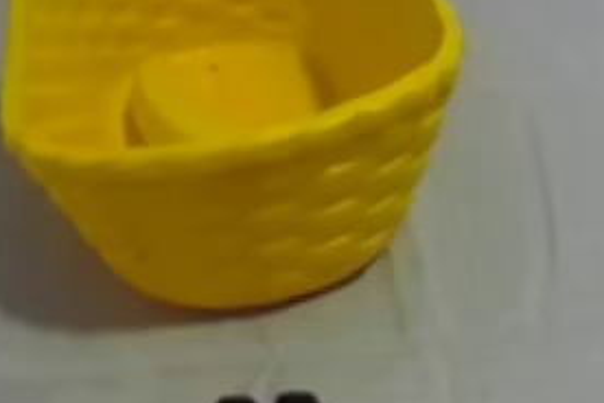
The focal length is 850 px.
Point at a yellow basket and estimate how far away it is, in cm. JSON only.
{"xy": [230, 224], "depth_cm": 33.9}
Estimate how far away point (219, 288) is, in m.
0.377
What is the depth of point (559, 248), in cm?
40.8
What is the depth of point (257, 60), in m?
0.507
